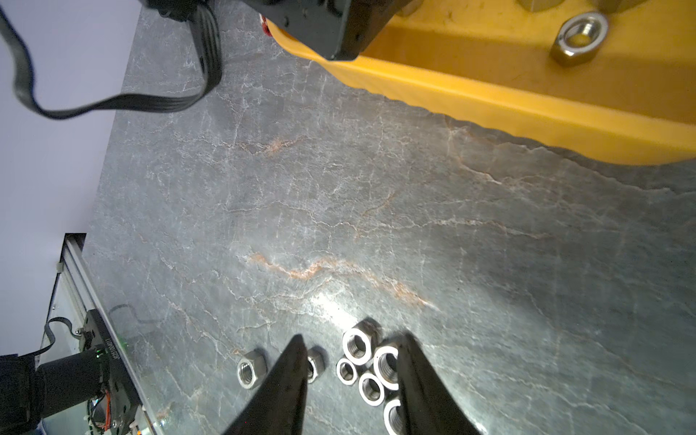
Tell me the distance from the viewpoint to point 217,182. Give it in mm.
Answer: 264 millimetres
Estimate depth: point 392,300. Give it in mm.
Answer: 162 millimetres
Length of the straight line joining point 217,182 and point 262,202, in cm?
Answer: 7.5 centimetres
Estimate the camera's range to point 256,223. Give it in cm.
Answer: 23.0 centimetres
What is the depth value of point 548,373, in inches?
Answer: 4.8 inches
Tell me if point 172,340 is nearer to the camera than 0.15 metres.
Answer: no
